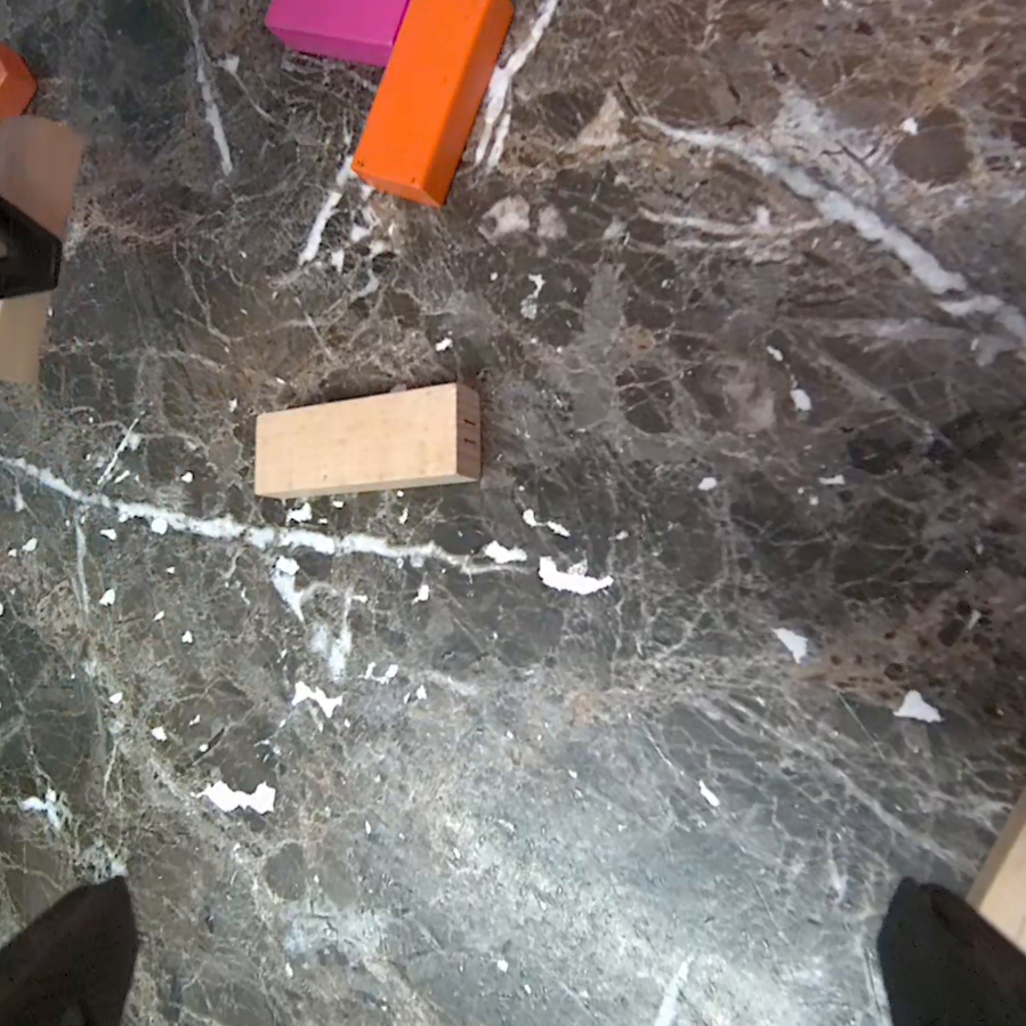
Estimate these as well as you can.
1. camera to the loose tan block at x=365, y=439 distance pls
About 0.229 metres
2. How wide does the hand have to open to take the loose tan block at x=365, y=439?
About 0.026 metres
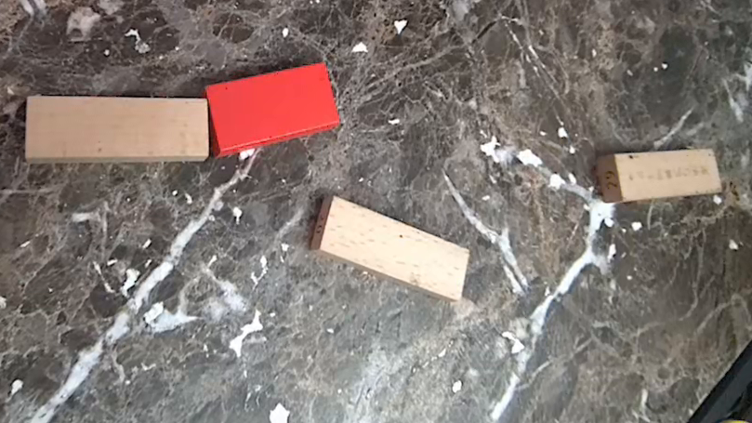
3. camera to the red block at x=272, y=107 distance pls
About 0.291 metres
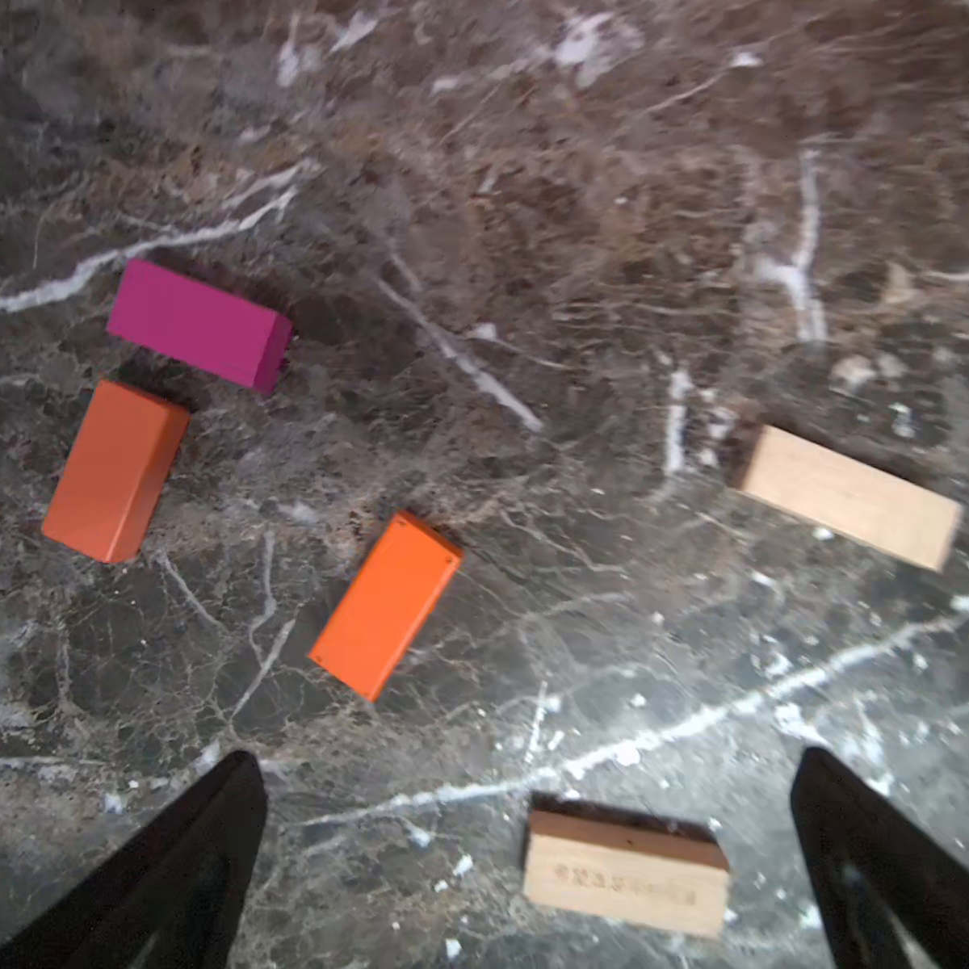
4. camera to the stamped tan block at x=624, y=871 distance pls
About 0.199 metres
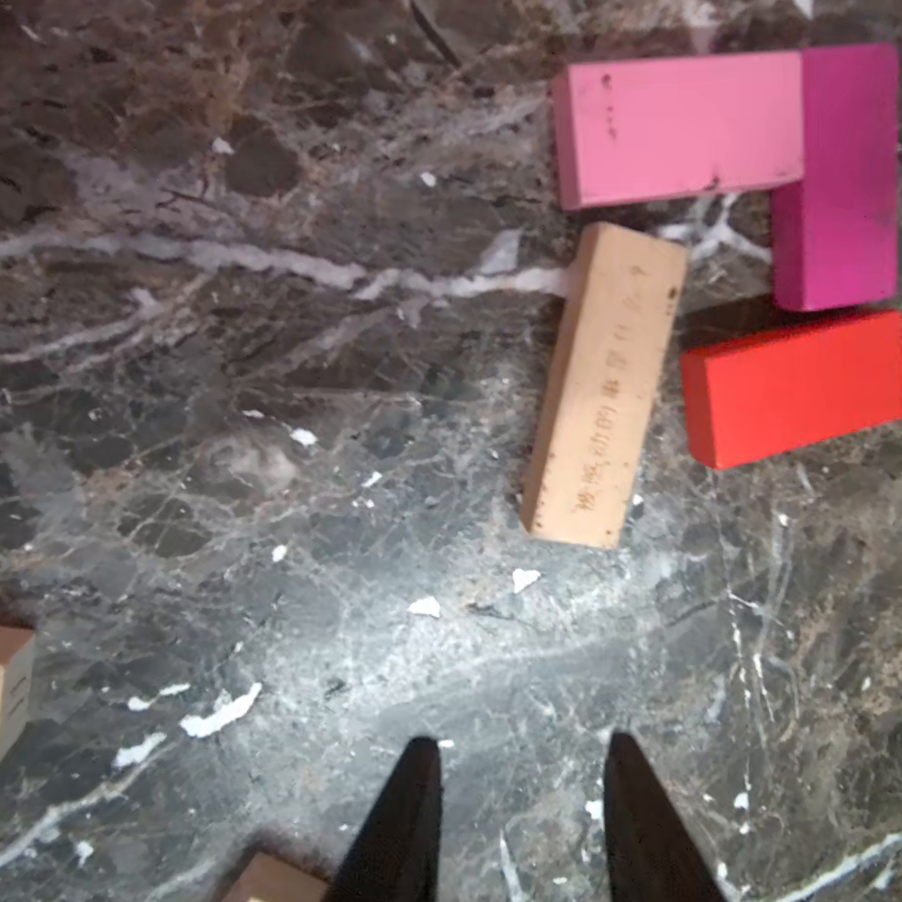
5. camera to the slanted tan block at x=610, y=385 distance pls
About 0.156 metres
